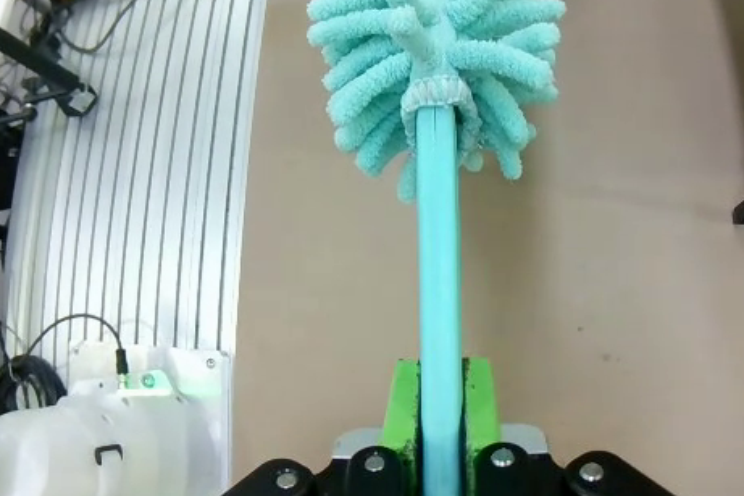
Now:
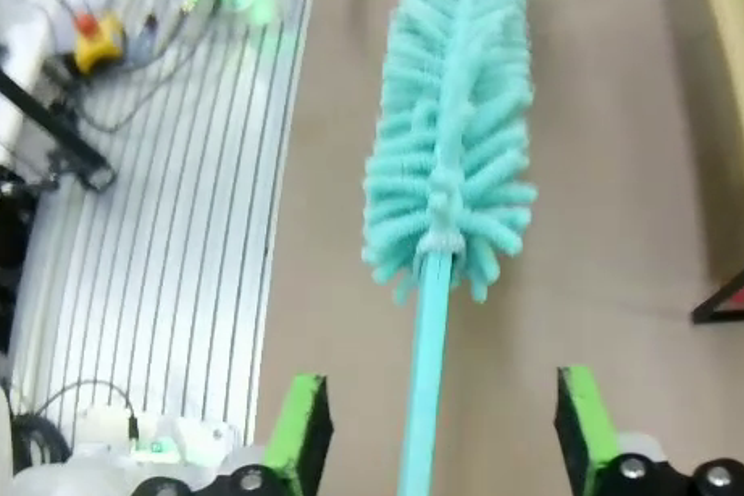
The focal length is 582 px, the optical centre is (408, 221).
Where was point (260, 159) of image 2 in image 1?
[245, 62]
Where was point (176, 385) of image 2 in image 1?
[167, 313]
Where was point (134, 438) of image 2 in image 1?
[123, 373]
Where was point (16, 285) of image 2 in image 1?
[7, 221]
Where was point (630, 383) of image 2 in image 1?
[661, 295]
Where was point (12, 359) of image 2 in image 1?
[5, 299]
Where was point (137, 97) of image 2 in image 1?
[117, 14]
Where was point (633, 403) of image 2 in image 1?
[665, 318]
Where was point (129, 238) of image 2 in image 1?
[114, 160]
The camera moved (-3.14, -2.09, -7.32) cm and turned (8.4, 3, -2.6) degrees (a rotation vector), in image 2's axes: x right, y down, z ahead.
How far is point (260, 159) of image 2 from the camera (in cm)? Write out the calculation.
Match in image 1: (245, 62)
Lens distortion: too large to triangulate
Depth by eye ≈ 77.3 cm
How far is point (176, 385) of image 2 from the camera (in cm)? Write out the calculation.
Match in image 1: (167, 313)
Lens distortion: too large to triangulate
Depth by eye ≈ 67.7 cm
